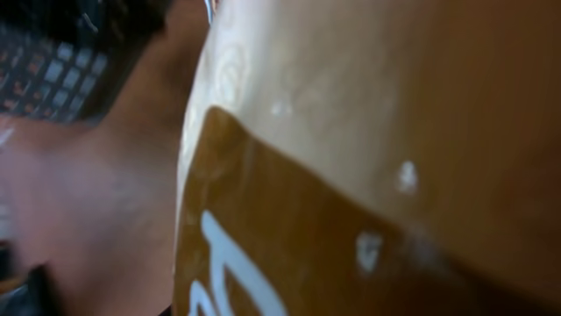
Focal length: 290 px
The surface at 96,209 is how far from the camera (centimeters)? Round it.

43 cm.

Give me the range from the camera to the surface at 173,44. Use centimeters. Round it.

45 cm.

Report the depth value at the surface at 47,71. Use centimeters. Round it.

38 cm.

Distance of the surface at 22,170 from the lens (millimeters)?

579 mm.

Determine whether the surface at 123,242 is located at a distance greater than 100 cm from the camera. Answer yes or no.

No.

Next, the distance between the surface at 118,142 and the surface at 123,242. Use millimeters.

157 mm.

